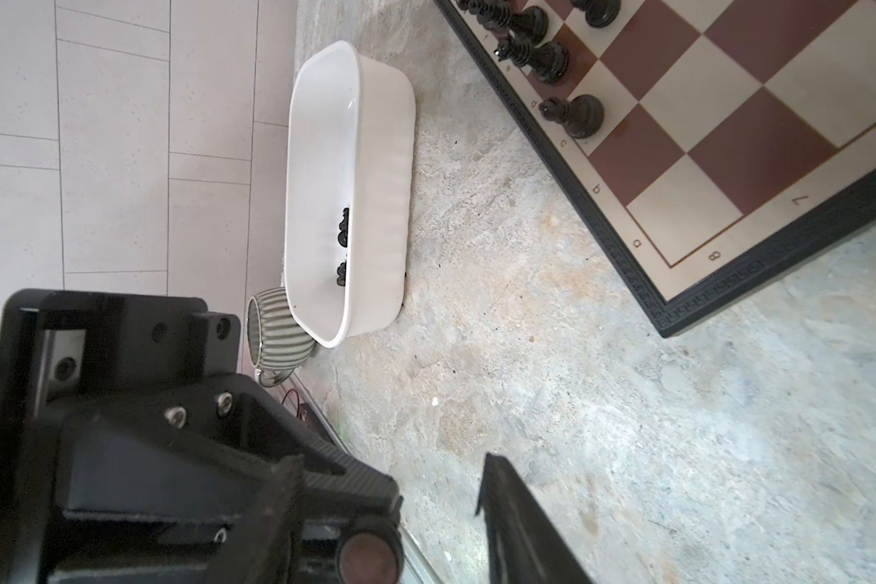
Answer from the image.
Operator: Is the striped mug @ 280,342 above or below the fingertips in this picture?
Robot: The striped mug @ 280,342 appears above the fingertips in the picture.
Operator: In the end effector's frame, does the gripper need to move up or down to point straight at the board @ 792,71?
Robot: To aim directly at the board @ 792,71, the end effector must shift, in its own frame, up.
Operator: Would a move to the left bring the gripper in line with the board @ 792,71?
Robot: No.
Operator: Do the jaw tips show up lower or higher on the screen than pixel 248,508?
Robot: The jaw tips are higher in the image.
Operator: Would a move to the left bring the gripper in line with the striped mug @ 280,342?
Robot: Yes.
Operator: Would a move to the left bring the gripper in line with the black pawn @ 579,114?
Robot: No.
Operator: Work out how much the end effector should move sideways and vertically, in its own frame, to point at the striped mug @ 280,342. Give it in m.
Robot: It's 0.134 m to the left and 0.247 m down in the gripper's frame.
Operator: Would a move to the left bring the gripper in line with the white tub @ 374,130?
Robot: Yes.
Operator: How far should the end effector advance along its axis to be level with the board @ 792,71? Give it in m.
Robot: About 0.091 m along the axis.
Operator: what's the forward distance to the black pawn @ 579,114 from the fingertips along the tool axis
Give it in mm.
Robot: About 146 mm, forward only.
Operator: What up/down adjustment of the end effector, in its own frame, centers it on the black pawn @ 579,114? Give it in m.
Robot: The TCP, moving up or down in the end effector's frame to center on the black pawn @ 579,114, needs to go 0.049 m up.
